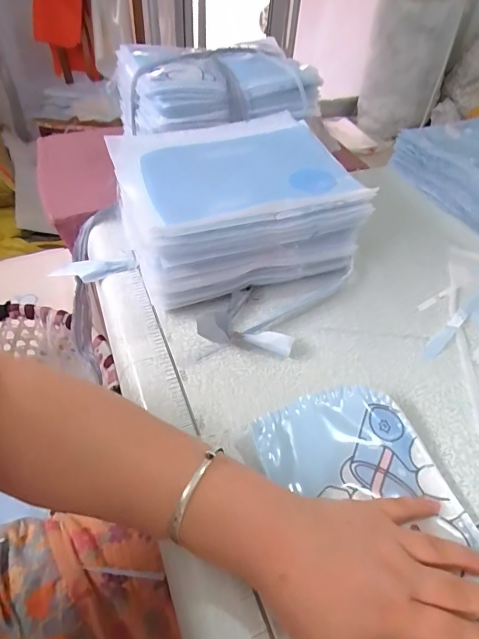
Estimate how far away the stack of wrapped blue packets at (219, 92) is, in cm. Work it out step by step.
Opposite edges: (119, 91), (321, 78)
True span ≈ 27.0 cm
Apparent span = sqrt((321 - 119)^2 + (91 - 78)^2) = 202 px
Focal length ≈ 400 px
Depth = focal length * true span / apparent span = 400 * 27.0 / 202 = 53.5 cm
